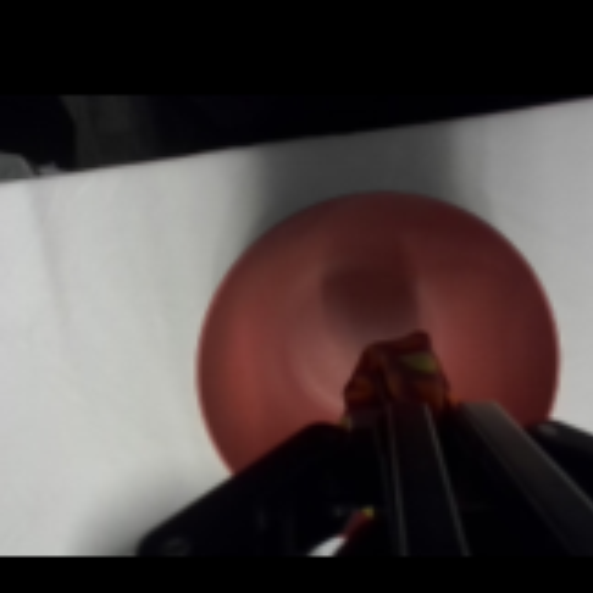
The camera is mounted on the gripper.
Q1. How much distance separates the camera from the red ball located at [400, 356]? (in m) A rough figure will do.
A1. 0.14 m

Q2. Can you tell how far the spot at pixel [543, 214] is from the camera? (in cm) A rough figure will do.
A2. 26 cm

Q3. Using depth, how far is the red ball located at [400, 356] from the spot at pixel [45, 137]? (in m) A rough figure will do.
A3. 1.04 m

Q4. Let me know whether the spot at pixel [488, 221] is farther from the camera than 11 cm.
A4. Yes

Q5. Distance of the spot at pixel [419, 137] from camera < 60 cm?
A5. Yes

